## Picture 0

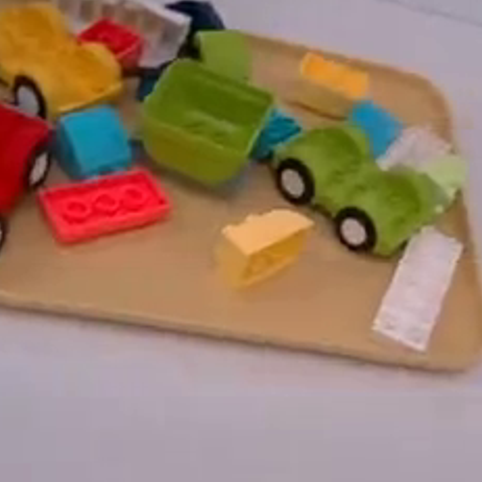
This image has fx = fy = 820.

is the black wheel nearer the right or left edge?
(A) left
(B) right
(B) right
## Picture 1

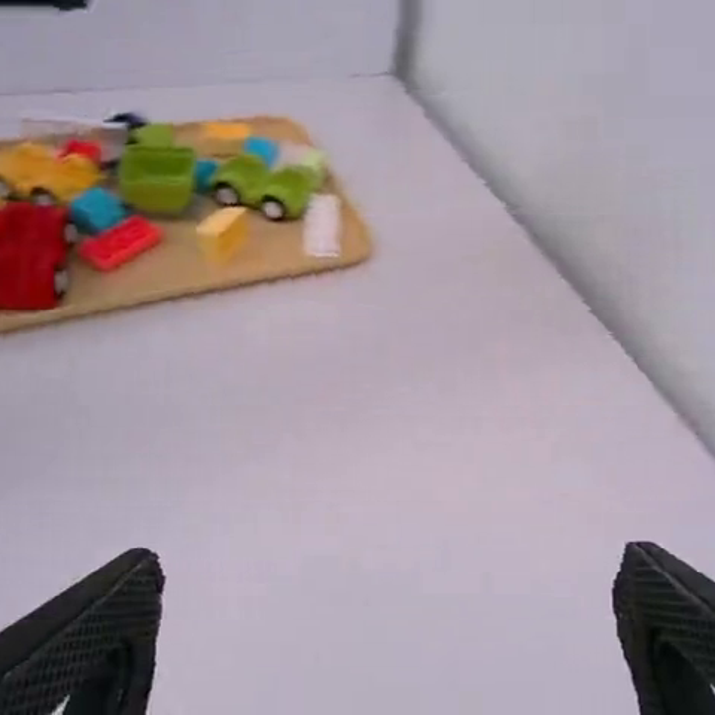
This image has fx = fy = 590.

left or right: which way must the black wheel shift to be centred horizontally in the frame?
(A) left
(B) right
(B) right
